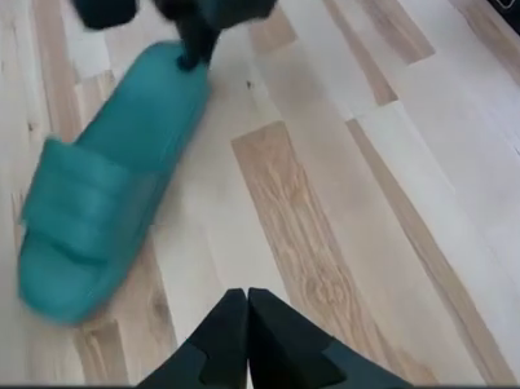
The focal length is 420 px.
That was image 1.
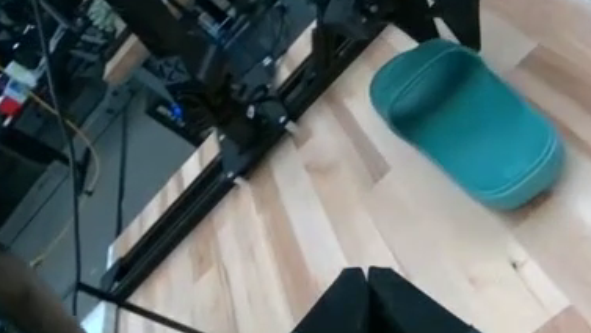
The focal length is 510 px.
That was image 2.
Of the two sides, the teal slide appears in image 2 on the right.
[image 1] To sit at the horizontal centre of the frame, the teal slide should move right.
